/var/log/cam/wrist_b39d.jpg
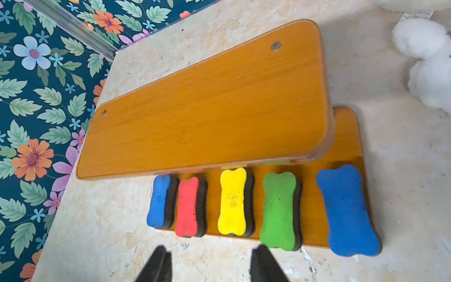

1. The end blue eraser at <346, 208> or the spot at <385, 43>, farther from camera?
The spot at <385, 43>
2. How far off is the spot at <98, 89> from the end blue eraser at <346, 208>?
79.6 centimeters
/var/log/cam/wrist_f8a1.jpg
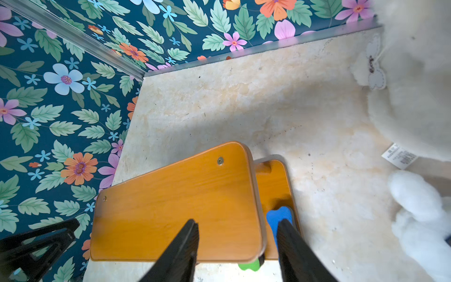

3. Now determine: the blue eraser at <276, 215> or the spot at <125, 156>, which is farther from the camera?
The spot at <125, 156>
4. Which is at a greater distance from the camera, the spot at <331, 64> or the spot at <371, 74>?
The spot at <331, 64>
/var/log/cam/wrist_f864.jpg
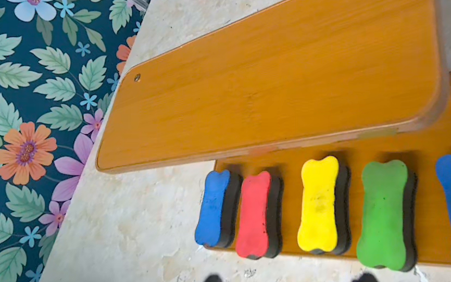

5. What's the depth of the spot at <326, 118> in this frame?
17.8 centimeters
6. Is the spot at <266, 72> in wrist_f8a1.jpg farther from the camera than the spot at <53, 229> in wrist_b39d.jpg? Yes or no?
No
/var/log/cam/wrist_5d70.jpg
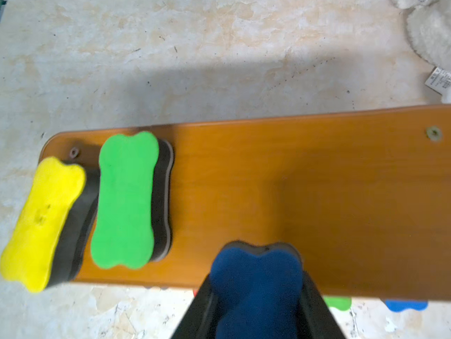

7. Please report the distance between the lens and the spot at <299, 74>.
28.8 centimeters
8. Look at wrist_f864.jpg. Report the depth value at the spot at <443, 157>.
24.1 centimeters
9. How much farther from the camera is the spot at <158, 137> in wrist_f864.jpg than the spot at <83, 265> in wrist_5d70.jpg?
12.0 centimeters
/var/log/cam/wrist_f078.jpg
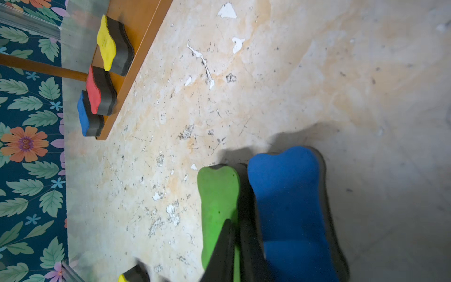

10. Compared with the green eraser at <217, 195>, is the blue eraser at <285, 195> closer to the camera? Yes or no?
Yes
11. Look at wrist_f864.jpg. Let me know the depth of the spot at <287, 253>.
33.6 centimeters
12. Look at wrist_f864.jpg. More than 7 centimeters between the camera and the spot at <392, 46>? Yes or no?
Yes
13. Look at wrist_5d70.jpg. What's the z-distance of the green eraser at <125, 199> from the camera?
14.4 centimeters
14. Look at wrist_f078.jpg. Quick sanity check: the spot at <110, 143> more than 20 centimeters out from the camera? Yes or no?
Yes
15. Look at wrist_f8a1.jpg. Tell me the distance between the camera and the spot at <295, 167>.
25.7 centimeters
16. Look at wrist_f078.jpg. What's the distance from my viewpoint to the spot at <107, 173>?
27.4 centimeters
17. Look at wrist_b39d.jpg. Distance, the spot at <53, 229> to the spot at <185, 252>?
44.0 centimeters
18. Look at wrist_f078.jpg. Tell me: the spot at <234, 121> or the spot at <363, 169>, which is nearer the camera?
The spot at <363, 169>
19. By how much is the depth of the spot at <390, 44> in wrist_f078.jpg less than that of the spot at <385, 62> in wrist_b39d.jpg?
20.6 centimeters
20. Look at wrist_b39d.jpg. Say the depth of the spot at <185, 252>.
33.8 centimeters
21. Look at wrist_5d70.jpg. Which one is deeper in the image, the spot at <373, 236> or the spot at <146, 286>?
The spot at <146, 286>
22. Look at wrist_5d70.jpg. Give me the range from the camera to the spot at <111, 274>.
16.3 centimeters
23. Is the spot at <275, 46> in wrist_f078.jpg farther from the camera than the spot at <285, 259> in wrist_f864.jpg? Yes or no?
No
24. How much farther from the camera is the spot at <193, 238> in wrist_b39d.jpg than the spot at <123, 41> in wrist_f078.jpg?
14.9 centimeters
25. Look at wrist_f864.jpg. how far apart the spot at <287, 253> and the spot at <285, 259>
1.1 centimeters
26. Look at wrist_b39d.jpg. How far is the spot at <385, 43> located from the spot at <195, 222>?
29.5 centimeters
